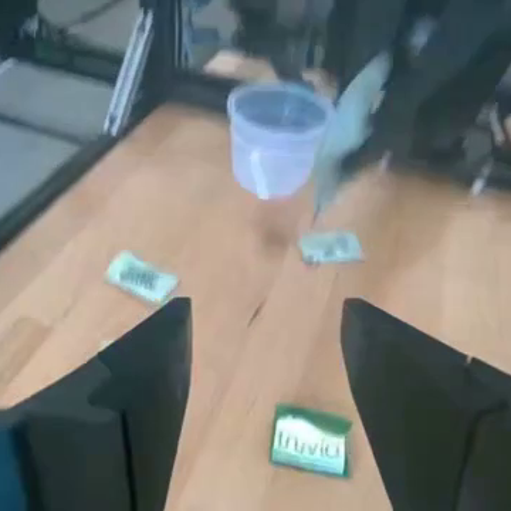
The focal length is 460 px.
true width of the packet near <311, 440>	50 millimeters.
